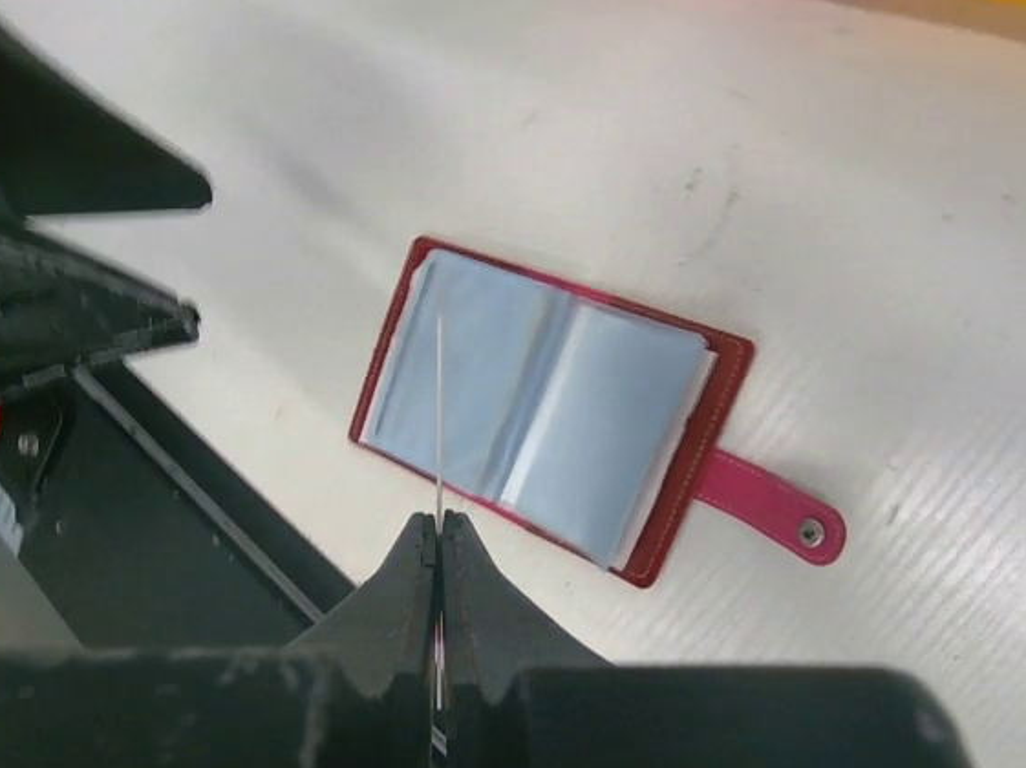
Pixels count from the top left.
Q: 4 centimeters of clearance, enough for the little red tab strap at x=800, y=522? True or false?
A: True
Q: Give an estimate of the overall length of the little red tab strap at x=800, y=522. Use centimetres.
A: From one end to the other, the little red tab strap at x=800, y=522 is roughly 5.4 centimeters.
